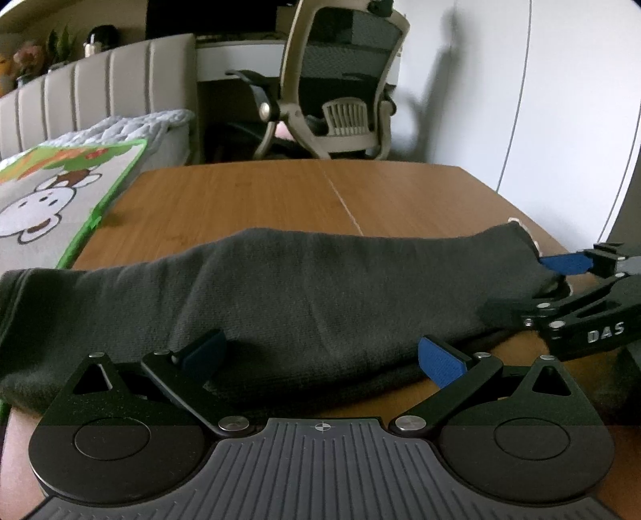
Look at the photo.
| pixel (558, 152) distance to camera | 529 mm |
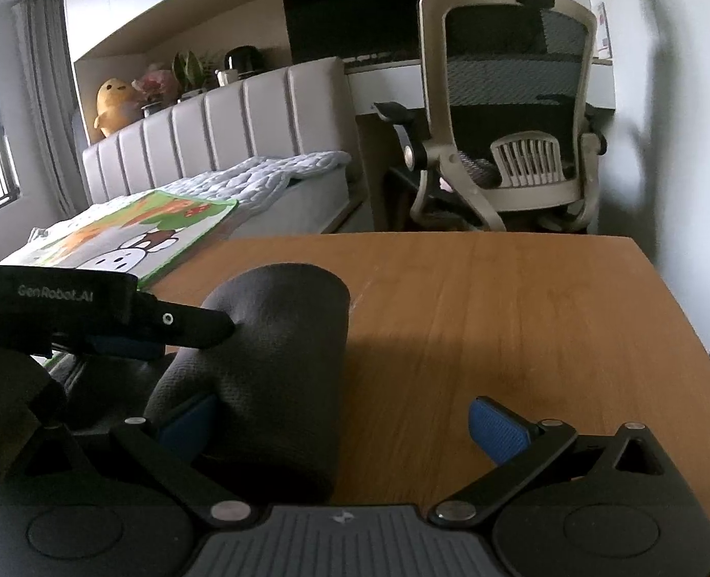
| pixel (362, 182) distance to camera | 1333 mm |
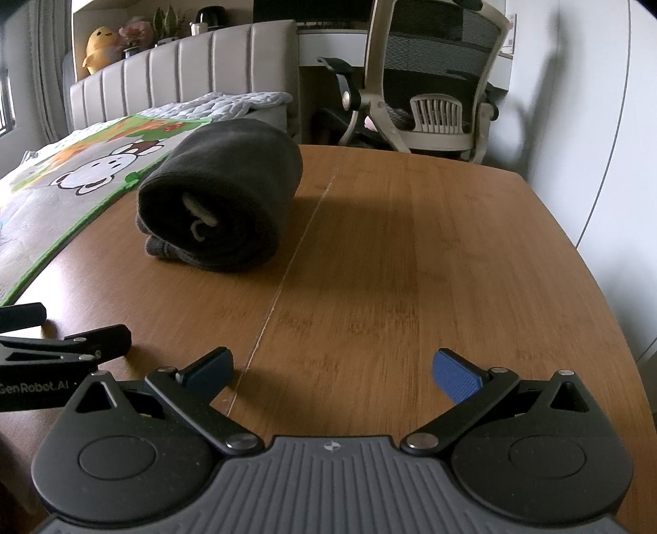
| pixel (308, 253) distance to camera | 225 mm |
